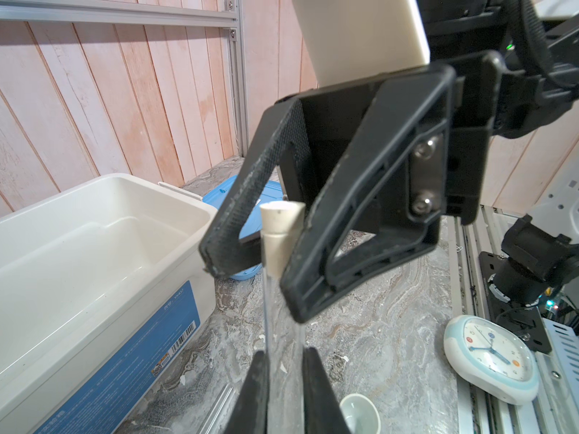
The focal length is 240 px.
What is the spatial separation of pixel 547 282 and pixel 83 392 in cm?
60.2

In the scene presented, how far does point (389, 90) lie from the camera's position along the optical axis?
0.09 metres

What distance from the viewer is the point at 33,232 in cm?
31.2

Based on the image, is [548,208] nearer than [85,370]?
No

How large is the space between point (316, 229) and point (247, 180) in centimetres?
3.9

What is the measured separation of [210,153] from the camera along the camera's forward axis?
0.80 meters

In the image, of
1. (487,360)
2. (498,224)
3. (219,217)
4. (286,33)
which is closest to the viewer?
(219,217)

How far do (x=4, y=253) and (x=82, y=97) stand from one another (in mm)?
305

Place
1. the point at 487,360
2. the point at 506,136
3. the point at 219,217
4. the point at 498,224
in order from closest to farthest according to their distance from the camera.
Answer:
the point at 219,217 → the point at 506,136 → the point at 487,360 → the point at 498,224

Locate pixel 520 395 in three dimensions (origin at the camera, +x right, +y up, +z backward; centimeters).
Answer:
(28.1, -20.3, -29.5)

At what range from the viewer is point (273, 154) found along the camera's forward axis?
104mm

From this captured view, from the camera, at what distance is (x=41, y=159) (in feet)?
1.38

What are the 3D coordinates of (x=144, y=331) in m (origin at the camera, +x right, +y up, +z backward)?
(-0.156, -0.115, -0.255)

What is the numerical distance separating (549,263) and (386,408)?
30.2 centimetres

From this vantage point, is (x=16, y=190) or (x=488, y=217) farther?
(x=488, y=217)

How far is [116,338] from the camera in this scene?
0.22m

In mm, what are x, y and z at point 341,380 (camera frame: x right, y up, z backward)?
(70, -207, -325)

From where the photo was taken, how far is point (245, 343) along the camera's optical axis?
358 mm

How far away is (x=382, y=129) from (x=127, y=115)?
629 mm

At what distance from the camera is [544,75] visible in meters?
0.15

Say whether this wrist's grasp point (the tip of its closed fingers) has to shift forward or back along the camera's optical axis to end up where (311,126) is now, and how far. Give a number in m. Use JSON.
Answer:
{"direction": "forward", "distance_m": 0.029}

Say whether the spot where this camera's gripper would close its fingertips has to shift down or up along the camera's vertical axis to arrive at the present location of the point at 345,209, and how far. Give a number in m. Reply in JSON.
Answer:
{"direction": "up", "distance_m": 0.055}

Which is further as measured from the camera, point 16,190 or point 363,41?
point 16,190

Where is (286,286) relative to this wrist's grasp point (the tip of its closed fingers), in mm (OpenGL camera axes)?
(2, 36, 30)

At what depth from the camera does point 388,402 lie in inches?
12.13

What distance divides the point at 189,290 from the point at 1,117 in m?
0.40

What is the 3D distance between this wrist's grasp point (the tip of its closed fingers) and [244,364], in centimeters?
28.7
